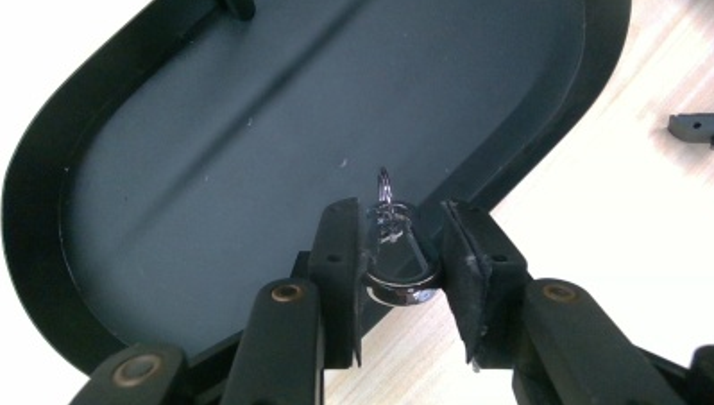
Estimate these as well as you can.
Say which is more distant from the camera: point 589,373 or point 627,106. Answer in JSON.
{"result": "point 627,106"}
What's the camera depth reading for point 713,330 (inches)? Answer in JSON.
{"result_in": 8.1}
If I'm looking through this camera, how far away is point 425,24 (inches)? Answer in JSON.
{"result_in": 7.5}
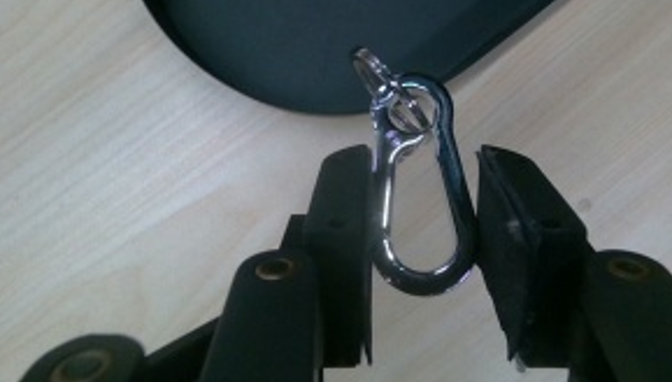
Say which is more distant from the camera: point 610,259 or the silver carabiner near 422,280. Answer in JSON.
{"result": "silver carabiner near 422,280"}
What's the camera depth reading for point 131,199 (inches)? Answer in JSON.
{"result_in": 8.5}
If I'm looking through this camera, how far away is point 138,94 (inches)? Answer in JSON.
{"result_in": 8.4}
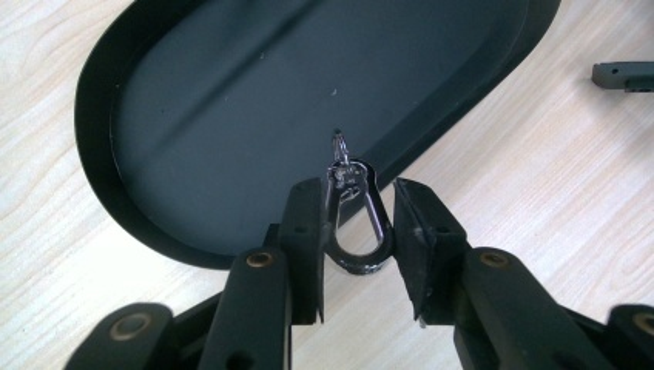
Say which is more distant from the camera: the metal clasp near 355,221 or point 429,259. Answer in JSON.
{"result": "metal clasp near 355,221"}
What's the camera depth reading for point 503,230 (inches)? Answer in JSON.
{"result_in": 8.6}
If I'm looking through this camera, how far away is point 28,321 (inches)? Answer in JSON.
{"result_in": 7.5}
